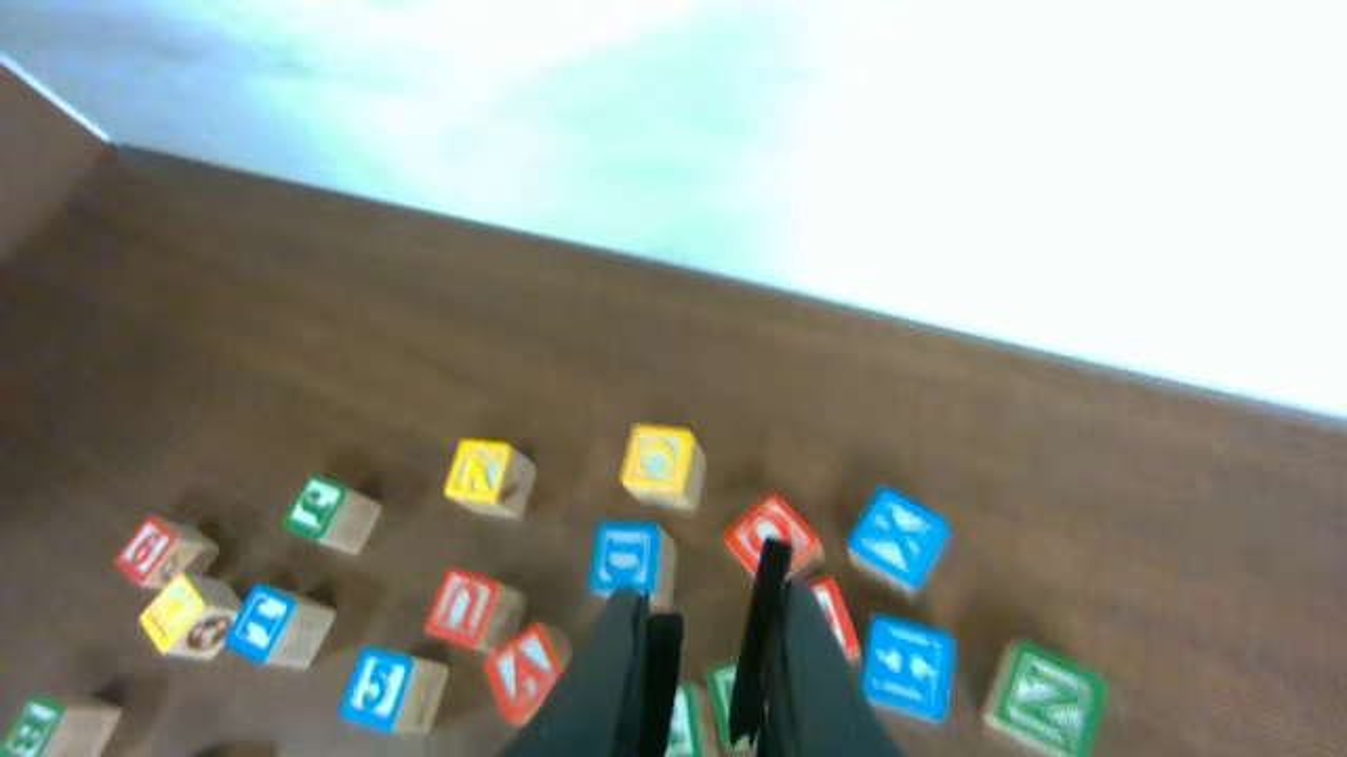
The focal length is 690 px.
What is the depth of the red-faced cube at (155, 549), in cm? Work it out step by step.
True span ≈ 3.5 cm
Endpoints: (136, 534), (184, 571)
Span in pixels = sqrt((184 - 136)^2 + (571 - 534)^2) = 61 px
Depth = focal length * true span / span in pixels = 690 * 3.5 / 61 = 39.6 cm
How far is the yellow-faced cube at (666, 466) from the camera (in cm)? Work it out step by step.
True span ≈ 3.8 cm
Endpoints: (625, 459), (704, 473)
Span in pixels = sqrt((704 - 625)^2 + (473 - 459)^2) = 80 px
Depth = focal length * true span / span in pixels = 690 * 3.8 / 80 = 32.8 cm
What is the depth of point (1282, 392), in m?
0.286
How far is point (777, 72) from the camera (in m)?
0.250
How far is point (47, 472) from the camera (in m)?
0.471
